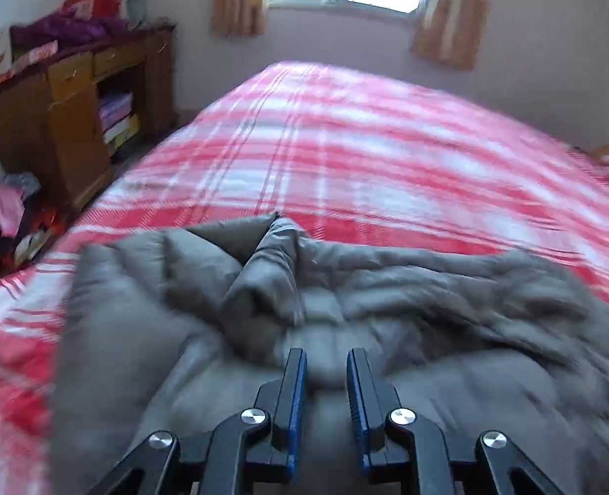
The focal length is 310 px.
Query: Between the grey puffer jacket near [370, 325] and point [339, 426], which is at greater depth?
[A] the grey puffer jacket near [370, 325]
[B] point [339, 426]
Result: [A] the grey puffer jacket near [370, 325]
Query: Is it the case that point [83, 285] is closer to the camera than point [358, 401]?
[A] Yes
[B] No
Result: [B] No
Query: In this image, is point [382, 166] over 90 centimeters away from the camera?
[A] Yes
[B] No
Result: [B] No
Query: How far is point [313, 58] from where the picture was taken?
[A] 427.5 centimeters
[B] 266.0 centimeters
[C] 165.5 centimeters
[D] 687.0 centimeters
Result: [C] 165.5 centimeters
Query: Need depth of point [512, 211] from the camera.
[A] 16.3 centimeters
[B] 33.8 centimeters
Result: [B] 33.8 centimeters
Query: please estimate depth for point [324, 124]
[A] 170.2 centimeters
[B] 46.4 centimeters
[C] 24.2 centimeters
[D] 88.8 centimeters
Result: [B] 46.4 centimeters
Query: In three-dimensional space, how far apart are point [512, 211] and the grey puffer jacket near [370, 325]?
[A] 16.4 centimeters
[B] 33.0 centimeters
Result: [B] 33.0 centimeters
